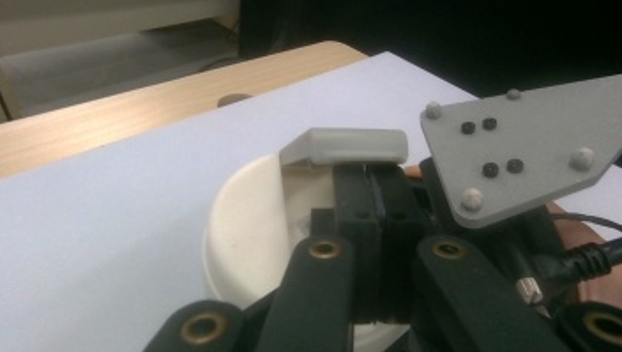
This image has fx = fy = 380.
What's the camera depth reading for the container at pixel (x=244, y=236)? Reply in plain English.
About 5.1 in from the camera.
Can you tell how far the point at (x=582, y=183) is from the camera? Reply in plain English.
3.9 in or so.
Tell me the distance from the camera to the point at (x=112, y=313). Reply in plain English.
8.7 in.
